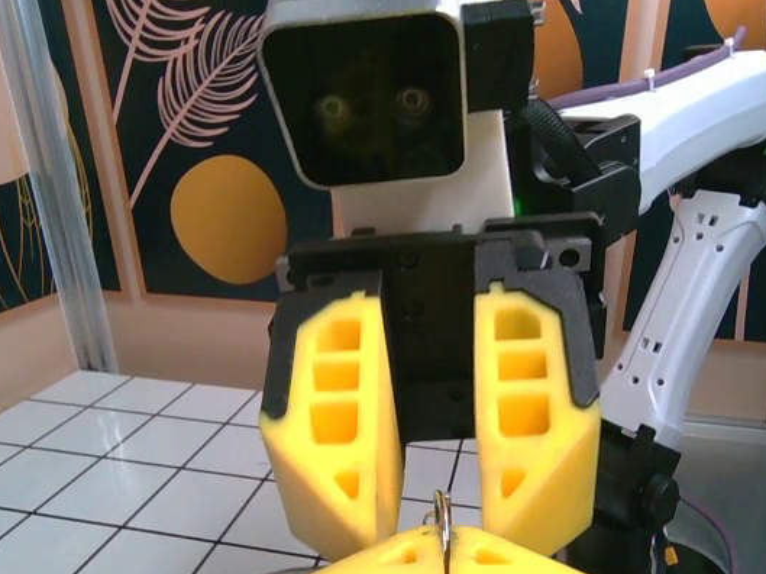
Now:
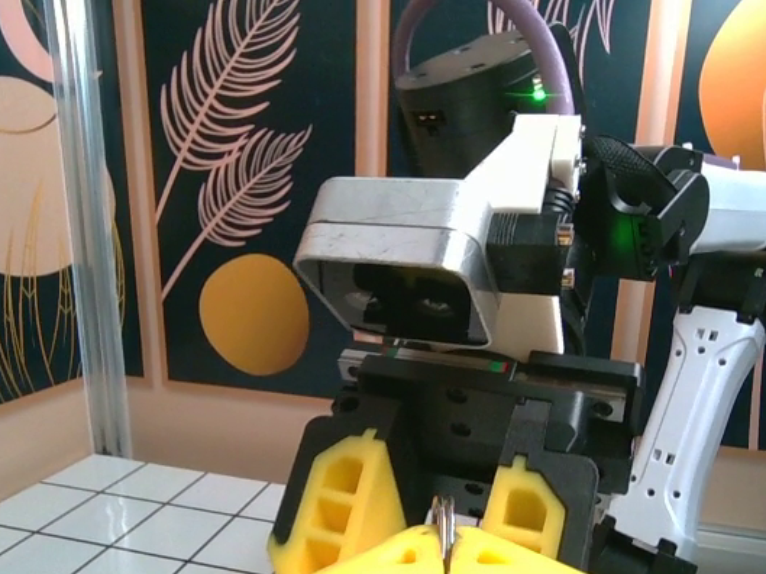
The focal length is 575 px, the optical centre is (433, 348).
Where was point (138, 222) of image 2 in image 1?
[94, 123]
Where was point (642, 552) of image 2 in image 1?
[620, 437]
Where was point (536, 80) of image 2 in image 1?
out of view
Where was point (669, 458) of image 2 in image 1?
[657, 347]
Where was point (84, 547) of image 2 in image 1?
[78, 458]
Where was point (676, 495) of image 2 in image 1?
[660, 382]
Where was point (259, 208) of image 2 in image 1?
[224, 103]
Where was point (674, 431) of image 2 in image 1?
[664, 319]
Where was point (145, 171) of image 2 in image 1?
[95, 64]
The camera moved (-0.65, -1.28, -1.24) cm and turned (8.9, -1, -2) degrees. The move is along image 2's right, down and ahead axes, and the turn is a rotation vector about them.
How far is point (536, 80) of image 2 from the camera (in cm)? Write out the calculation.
Same point in image 1: out of view, so can't triangulate
Depth ≈ 18.8 cm
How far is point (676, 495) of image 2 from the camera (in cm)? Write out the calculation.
Same point in image 1: (660, 382)
Lens distortion: small
Corrected for the turn = (660, 382) rotated by (-8.9, 1, 2) degrees = (674, 482)
Disparity in y = 482 - 495 = -13 px
Pixels from centre = 482 - 348 = 134 px
Depth = (focal length × move down - pixels from centre × move ahead) / disparity = (575 × (-1.28) - 134 × (-1.24)) / (-13) = (-736 - (-166.16)) / (-13) = -569.84 / (-13) = 43.8 cm
